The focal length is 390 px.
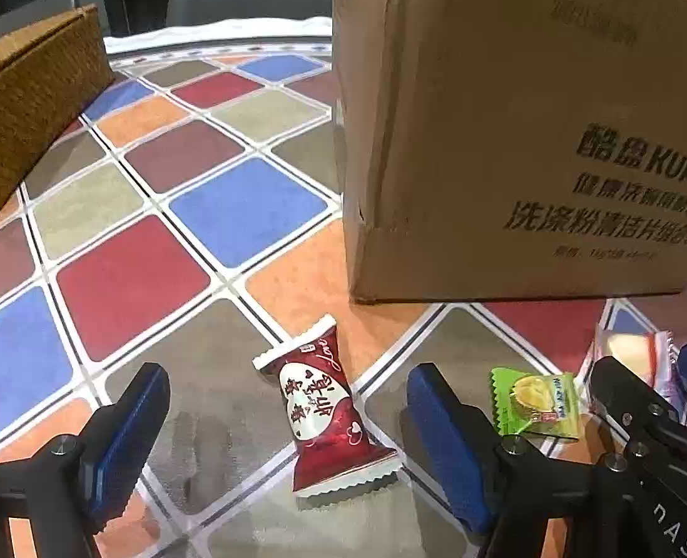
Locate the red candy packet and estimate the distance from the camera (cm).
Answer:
(324, 416), 11.4 cm

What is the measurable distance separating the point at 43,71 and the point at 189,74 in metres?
0.151

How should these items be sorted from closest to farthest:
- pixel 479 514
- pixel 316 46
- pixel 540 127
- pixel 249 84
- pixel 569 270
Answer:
pixel 479 514, pixel 540 127, pixel 569 270, pixel 249 84, pixel 316 46

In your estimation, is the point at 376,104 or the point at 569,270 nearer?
the point at 376,104

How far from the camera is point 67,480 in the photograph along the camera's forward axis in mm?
56

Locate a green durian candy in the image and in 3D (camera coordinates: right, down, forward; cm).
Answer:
[535, 401], at (7.4, 4.6, 12.7)

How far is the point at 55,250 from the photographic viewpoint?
0.558 feet

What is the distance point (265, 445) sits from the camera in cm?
12.5

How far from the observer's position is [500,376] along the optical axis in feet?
0.464

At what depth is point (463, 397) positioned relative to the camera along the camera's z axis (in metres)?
0.141

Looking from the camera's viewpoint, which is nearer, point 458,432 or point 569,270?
point 458,432

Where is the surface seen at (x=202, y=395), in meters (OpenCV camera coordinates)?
(-0.052, 0.044, 0.133)

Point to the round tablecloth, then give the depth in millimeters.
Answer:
(192, 204), 198 millimeters

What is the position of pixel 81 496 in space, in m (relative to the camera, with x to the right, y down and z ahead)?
(-0.051, 0.045, 0.055)

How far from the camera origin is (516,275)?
0.152m

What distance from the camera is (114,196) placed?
0.658 feet

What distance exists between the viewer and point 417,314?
164mm

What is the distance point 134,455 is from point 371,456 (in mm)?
70

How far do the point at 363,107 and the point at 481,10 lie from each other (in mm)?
53

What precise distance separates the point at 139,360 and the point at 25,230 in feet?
0.446
